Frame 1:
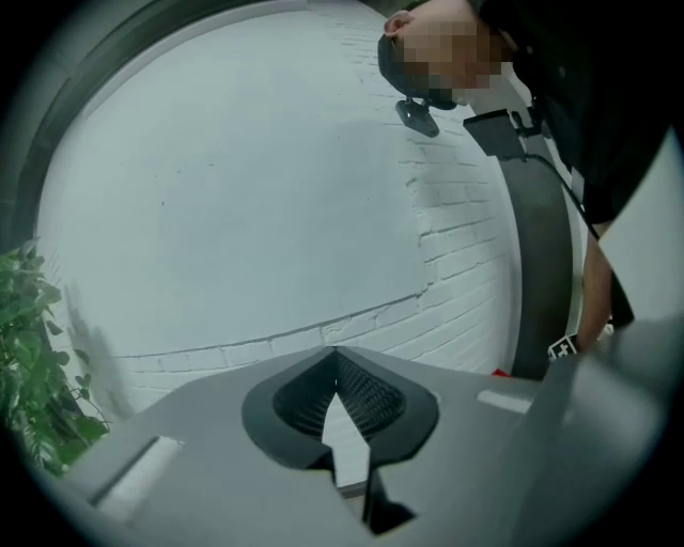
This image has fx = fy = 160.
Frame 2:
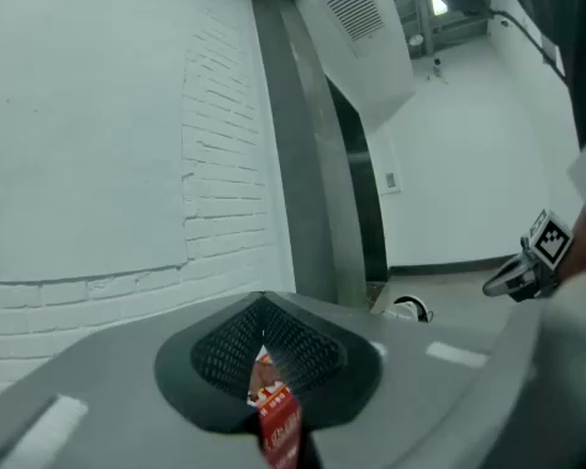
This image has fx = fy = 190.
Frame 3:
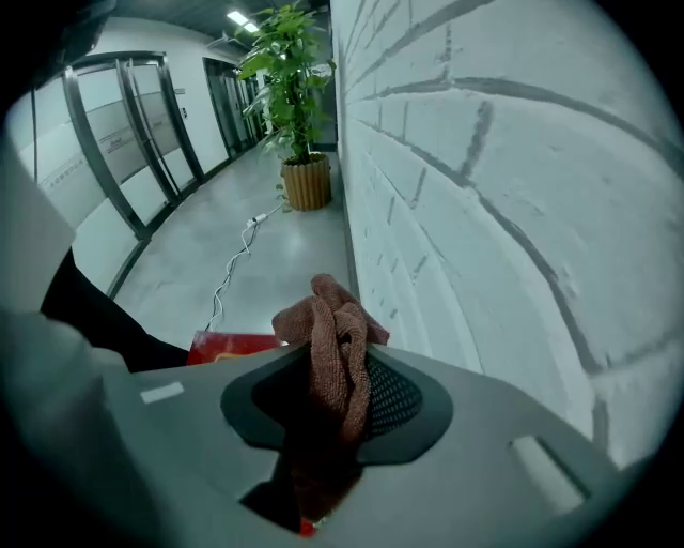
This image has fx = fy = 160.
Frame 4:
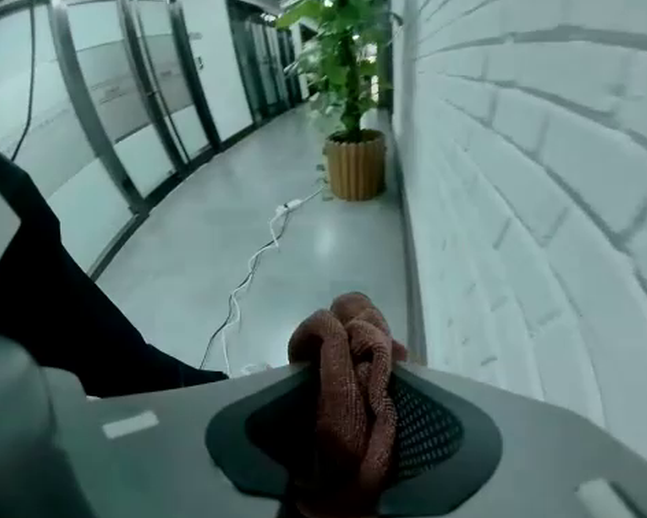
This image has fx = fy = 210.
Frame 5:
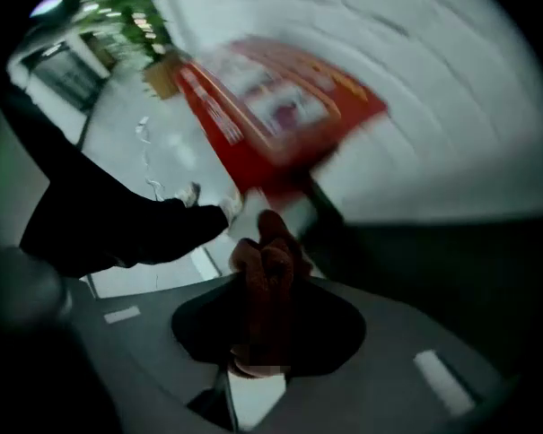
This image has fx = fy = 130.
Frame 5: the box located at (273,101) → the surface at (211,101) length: 84 mm.
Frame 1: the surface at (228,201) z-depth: 277 mm.
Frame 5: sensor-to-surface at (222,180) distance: 722 mm.
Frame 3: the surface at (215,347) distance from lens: 118 mm.
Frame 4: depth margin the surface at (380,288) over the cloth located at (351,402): 734 mm.
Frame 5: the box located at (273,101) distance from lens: 119 mm.
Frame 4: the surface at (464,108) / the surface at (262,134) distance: 3553 mm.
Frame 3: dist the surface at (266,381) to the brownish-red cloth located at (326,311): 56 mm.
